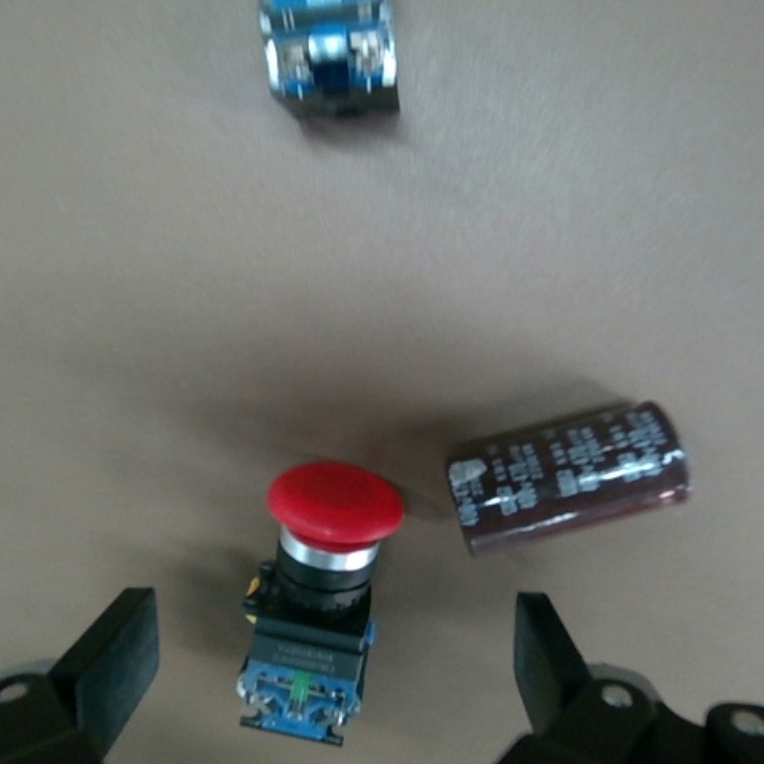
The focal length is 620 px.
What advance is still needed to bring the fingertips level with the red button near (x=335, y=505)? Report lengths in cm.
Roughly 0.5 cm.
To aim at the dark cylinder near (x=557, y=476), where should the TCP go, across and up or down? Report lengths in cm.
Correction is 5.7 cm right and 3.5 cm up.
What lateral and vertical jog brings the TCP onto the line toward the red button near (x=335, y=505)? Report lengths in cm.
Just 0.2 cm left and 2.7 cm up.
